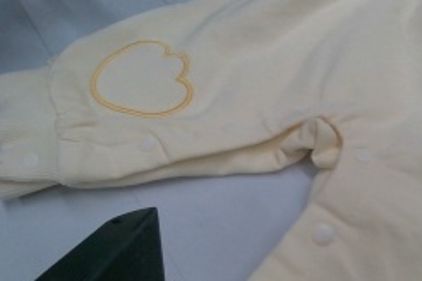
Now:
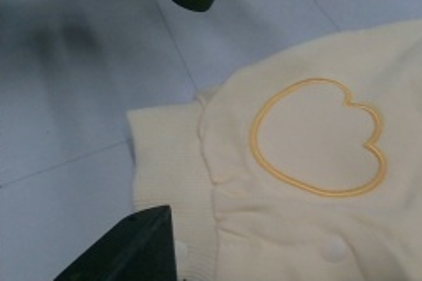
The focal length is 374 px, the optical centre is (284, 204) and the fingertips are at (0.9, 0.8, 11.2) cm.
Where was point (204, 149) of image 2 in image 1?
[50, 94]
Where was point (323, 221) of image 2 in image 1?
[141, 128]
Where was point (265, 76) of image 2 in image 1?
[100, 42]
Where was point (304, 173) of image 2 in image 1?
[131, 103]
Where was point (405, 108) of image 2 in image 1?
[207, 52]
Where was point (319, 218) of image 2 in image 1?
[138, 126]
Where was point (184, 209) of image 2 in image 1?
[33, 132]
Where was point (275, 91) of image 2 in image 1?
[109, 52]
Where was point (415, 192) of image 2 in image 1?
[214, 103]
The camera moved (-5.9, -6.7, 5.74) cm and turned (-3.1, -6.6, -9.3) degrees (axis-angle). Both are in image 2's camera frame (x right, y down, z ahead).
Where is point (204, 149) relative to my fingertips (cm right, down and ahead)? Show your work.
In image 1: (50, 94)
Lens distortion: small
Without the rotation = (50, 94) rotated by (3.1, 6.6, 9.3) degrees = (123, 47)
Parallax in y = 47 − 149 = -102 px
Pixels from centre = 47 − 204 = -157 px
Depth = (focal length × move down − pixels from centre × move ahead) ÷ parallax = (374 × (-6.7) − (-157) × 5.74) ÷ (-102) = (-2505.8 − (-901.18)) ÷ (-102) = -1604.62 ÷ (-102) = 15.7 cm
Right of the camera = (x − centre x) × depth ÷ focal length = (204 − 284) × 15.7 ÷ 374 = -3.4 cm
Down from the camera = (y − centre y) × depth ÷ focal length = (149 − 204) × 15.7 ÷ 374 = -2.3 cm
From the fingertips = (right, down, depth) − fingertips = (-3.4, -2.3, 15.7) − (0.9, 0.8, 11.2) = (-4.3, -3.1, 4.5) cm
Between the fingers? no
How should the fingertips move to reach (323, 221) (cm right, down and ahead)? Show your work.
In image 1: (141, 128)
Lens distortion: small
Without the rotation = (141, 128) rotated by (3.1, 6.6, 9.3) degrees = (202, 91)
Parallax in y = 91 − 221 = -130 px
Pixels from centre = 91 − 204 = -113 px
Depth = (focal length × move down − pixels from centre × move ahead) ÷ parallax = (374 × (-6.7) − (-113) × 5.74) ÷ (-130) = (-2505.8 − (-648.62)) ÷ (-130) = -1857.18 ÷ (-130) = 14.3 cm
Right of the camera = (x − centre x) × depth ÷ focal length = (323 − 284) × 14.3 ÷ 374 = 1.5 cm
Down from the camera = (y − centre y) × depth ÷ focal length = (221 − 204) × 14.3 ÷ 374 = 0.7 cm
From the fingertips = (right, down, depth) − fingertips = (1.5, 0.7, 14.3) − (0.9, 0.8, 11.2) = (0.6, -0.1, 3.1) cm
Between the fingers? no
